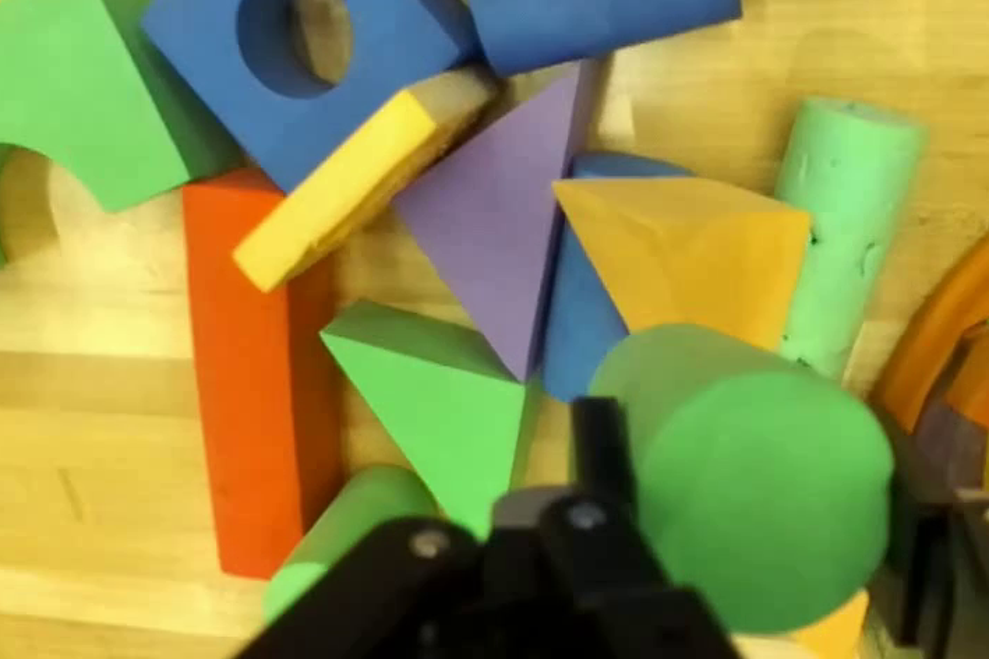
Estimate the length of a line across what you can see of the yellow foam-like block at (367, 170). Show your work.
Physical span ≈ 9.4 cm
Edge pixels: (250, 279), (477, 70)
Apparent span = sqrt((477 - 250)^2 + (279 - 70)^2) = 309 px
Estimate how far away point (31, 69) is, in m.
0.332
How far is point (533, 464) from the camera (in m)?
0.382
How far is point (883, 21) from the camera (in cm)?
30.8
